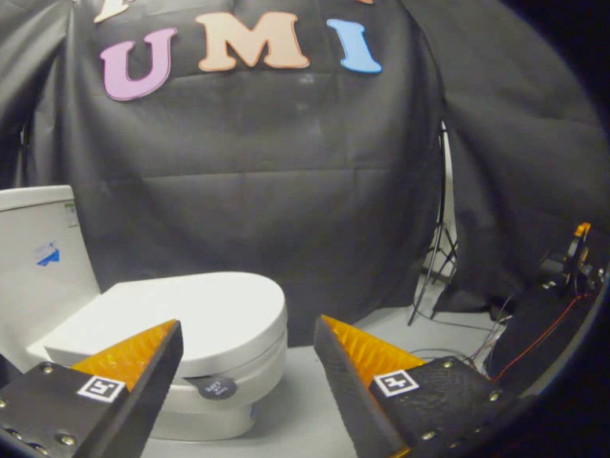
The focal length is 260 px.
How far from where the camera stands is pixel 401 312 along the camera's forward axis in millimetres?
1065

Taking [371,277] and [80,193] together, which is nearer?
[80,193]

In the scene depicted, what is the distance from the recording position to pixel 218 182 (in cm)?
69.5

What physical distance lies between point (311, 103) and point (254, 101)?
177mm

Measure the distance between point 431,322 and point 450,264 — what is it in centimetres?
38.9

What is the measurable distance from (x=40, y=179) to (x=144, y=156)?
1.296ft

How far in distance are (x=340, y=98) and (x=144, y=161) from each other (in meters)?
0.660

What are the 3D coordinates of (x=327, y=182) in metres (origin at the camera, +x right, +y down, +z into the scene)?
(0.070, -0.155, 0.758)

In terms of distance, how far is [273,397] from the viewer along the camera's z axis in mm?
572

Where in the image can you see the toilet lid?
(217, 310)

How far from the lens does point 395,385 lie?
0.073 m

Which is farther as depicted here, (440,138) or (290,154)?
(440,138)

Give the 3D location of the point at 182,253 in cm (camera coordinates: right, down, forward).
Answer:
(-36.7, 8.9, 71.5)

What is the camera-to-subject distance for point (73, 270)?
1.288ft

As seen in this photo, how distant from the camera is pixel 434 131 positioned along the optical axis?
2.765 ft

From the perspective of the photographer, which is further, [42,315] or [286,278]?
[286,278]

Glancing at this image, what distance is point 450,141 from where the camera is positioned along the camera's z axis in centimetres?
89.3

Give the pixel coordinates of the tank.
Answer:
(15,263)

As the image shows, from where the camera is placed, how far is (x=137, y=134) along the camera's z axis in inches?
24.44
